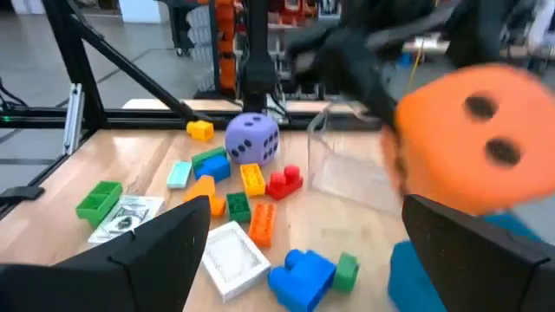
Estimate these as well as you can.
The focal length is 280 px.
### If this image were a map with north pointing up, which of the blue brick at pixel (214, 167) or the small green brick at pixel (348, 265) would lie further north?
a: the blue brick
b: the small green brick
a

### Suppose the purple die at pixel (253, 130) stays put and the gripper edges right from the camera's view. Does the gap between them shrink?
a: yes
b: no
b

### Gripper shoves the purple die at pixel (253, 130) sideways, camera view: which way does it go, left or right?
a: left
b: right
a

### Annotating this image, I draw a line starting at the gripper and ending at the orange dotted die at pixel (474, 120). Does it head left or right?
a: left
b: right
b

### If the small green brick at pixel (348, 265) were pushed straight away from the blue brick at pixel (214, 167), which way would it move from the camera's view, left or right?
a: right
b: left
a

### Should I advise someone starting from the blue brick at pixel (214, 167) to search to the left in the image for the orange dotted die at pixel (474, 120)?
a: yes
b: no
b

